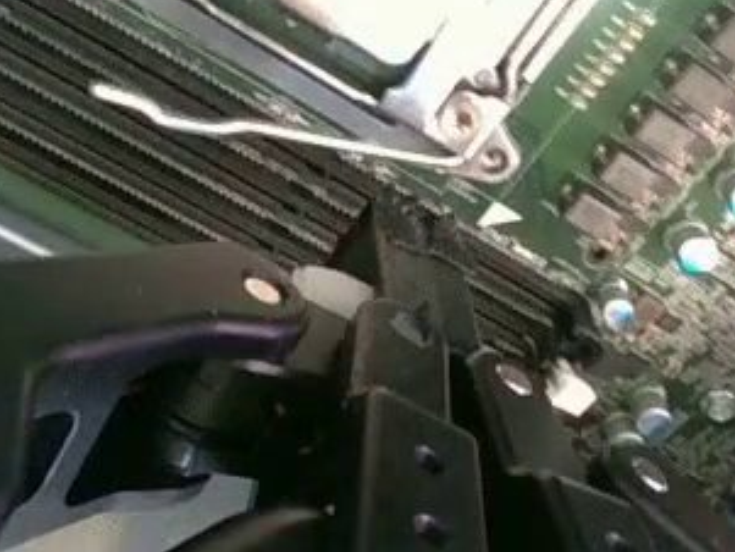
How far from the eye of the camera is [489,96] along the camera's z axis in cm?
18.3

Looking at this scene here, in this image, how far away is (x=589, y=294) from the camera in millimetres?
212

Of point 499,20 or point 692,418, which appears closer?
point 499,20

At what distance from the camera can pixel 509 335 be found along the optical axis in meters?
0.21

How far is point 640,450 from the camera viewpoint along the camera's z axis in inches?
4.88

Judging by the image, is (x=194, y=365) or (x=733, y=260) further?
(x=733, y=260)

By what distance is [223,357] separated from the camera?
0.10 meters

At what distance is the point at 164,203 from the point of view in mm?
198

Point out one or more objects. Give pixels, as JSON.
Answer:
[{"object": "thin wire locking lever", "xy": [218, 125]}]

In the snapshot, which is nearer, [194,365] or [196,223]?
[194,365]

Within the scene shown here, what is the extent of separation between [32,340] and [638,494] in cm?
6.9

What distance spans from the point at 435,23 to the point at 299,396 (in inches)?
3.47

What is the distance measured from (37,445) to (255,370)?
1.00 inches

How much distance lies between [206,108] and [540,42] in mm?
64

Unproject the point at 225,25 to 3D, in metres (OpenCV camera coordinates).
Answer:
(-0.026, -0.045, 0.178)

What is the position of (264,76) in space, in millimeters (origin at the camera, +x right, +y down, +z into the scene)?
(-20, -38, 186)

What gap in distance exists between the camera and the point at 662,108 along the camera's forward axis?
186mm

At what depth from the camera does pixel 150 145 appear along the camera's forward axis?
0.632 feet
